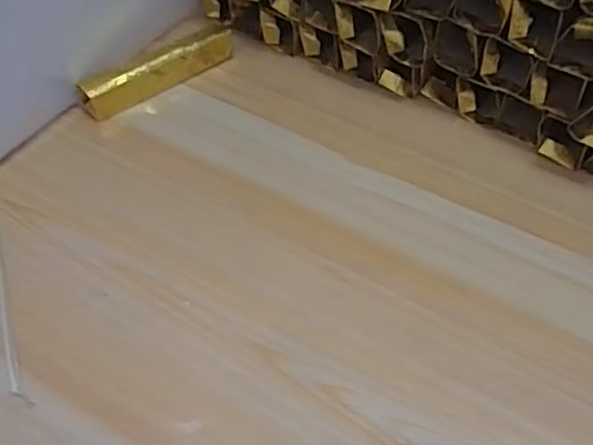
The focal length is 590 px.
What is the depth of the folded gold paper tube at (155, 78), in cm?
39.7
